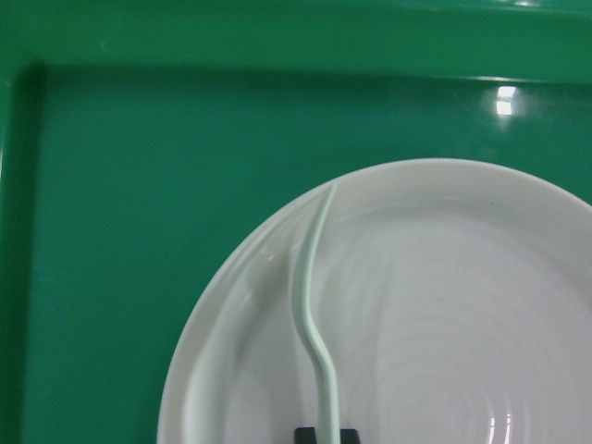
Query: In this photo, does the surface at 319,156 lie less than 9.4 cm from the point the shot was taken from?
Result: no
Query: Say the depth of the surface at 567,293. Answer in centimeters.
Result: 16.3 cm.
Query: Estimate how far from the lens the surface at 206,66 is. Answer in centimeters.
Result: Looks like 17.0 cm.
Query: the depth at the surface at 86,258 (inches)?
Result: Approximately 6.3 in.
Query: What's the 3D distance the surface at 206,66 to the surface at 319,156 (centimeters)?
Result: Roughly 5.7 cm in a straight line.
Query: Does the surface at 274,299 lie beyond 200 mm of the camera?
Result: no
